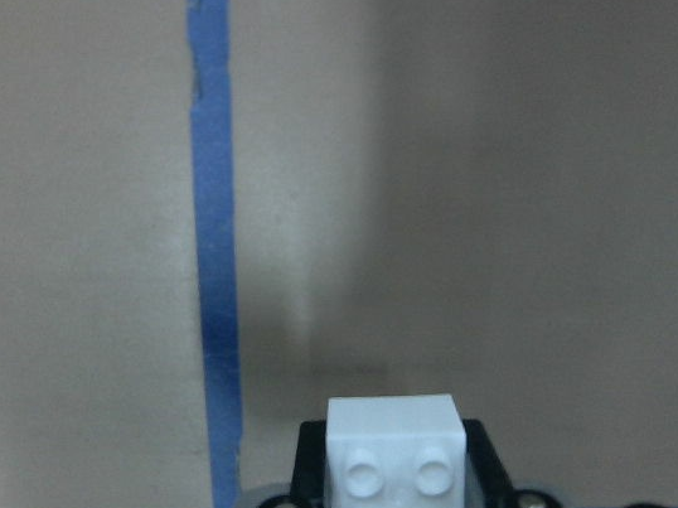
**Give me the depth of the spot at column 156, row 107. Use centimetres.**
About 14.9 cm.

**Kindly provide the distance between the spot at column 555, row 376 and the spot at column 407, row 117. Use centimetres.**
Somewhere around 8.3 cm.

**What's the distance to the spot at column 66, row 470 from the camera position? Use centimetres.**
Close to 17.1 cm.

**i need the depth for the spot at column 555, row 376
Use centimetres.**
Estimated at 16.4 cm.

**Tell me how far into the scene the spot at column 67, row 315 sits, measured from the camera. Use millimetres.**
Close to 161 mm.

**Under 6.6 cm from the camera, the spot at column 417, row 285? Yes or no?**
no

